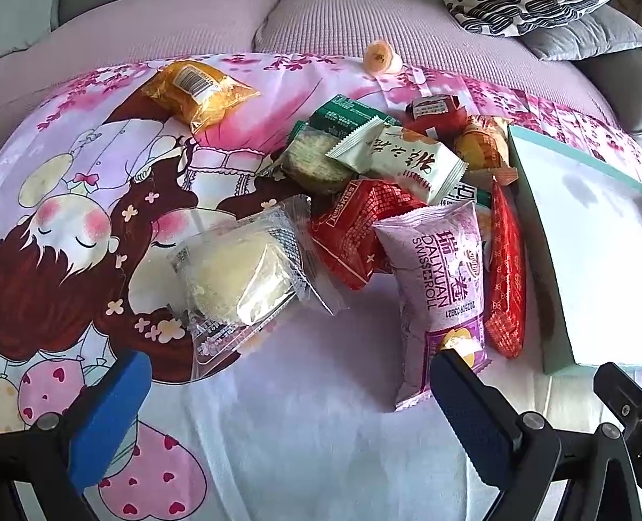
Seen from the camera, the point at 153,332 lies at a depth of 17.5cm.
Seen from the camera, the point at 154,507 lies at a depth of 12.2cm.
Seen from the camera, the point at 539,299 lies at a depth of 20.0cm.
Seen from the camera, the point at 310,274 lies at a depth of 17.4cm.
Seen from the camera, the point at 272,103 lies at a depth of 29.1cm.
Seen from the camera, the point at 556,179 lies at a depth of 27.4cm.
